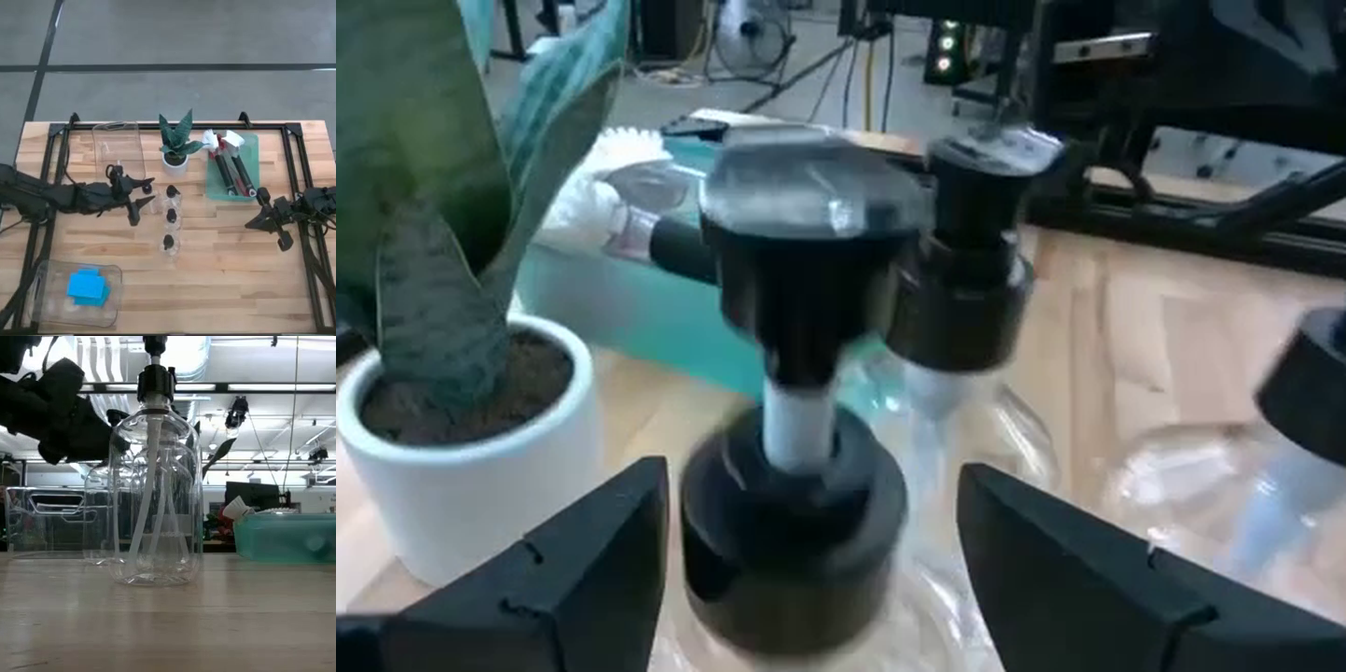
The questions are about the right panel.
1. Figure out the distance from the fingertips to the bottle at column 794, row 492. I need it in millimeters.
16 mm
